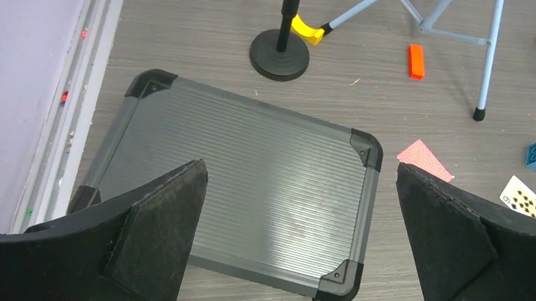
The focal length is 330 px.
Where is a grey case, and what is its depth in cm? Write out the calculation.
Position in the image: (294, 164)
Endpoints: (101, 144), (368, 226)
Size in pixels = sqrt((368 - 101)^2 + (226 - 144)^2) = 279 px
True size: about 32.4 cm
Distance from the camera = focal length * true size / size in pixels = 330 * 32.4 / 279 = 38.3 cm
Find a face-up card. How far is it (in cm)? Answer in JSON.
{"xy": [519, 197], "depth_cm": 57.9}
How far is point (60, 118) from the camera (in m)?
0.505
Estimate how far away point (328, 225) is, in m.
0.381
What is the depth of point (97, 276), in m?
0.072
